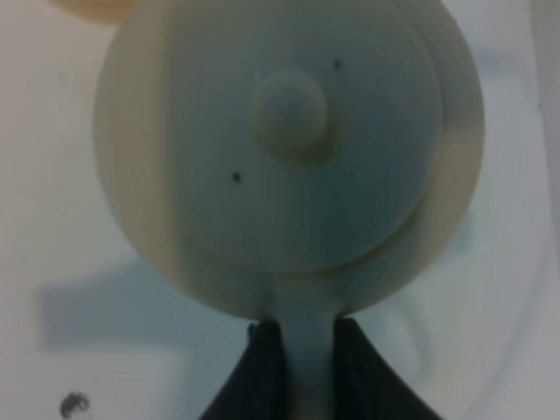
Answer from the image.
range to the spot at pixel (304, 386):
4.1 inches.
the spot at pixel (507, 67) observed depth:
11.7 inches.
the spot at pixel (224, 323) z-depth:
9.1 inches.
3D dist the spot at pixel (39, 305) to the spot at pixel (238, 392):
5.2 inches.
